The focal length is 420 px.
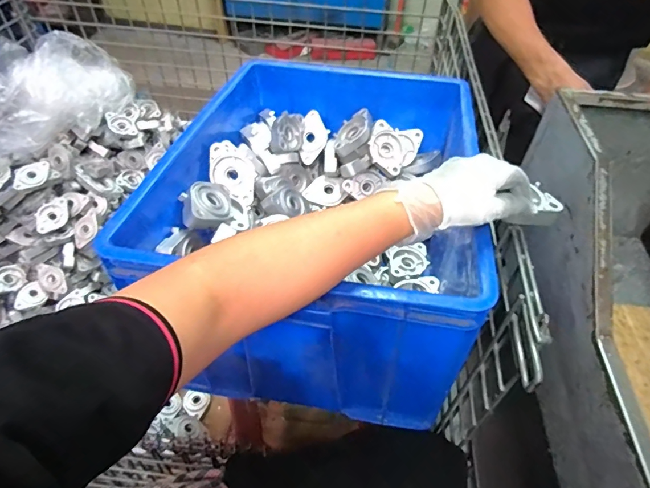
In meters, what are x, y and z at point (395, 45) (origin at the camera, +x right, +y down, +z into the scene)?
(0.196, -0.548, 1.161)

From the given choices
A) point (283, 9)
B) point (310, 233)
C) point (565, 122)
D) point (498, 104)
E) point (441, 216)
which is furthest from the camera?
point (283, 9)

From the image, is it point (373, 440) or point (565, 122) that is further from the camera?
point (373, 440)

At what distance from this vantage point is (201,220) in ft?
1.829

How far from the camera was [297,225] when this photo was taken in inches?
14.80

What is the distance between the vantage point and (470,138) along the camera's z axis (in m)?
0.626

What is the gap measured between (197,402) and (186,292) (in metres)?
0.871

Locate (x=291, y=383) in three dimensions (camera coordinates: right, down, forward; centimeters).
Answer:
(-4.6, 19.5, 59.1)

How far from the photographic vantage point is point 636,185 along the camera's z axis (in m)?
0.643

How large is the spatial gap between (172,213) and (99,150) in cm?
83.5

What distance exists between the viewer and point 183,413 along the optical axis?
3.464ft

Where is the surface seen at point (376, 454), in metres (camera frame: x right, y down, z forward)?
(0.069, 0.279, 0.556)

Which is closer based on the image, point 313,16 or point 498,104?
point 498,104

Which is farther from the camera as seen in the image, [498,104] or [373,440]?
[498,104]

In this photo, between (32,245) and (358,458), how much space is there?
39.81 inches

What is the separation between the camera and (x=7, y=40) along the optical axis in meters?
1.181

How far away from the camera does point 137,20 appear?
1238mm

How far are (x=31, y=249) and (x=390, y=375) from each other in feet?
3.381

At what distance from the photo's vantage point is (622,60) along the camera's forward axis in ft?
2.724

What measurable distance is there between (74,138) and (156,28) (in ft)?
1.282

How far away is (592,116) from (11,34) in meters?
1.467

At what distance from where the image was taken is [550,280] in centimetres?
49.8

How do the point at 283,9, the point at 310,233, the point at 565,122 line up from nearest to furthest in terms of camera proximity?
the point at 310,233 → the point at 565,122 → the point at 283,9
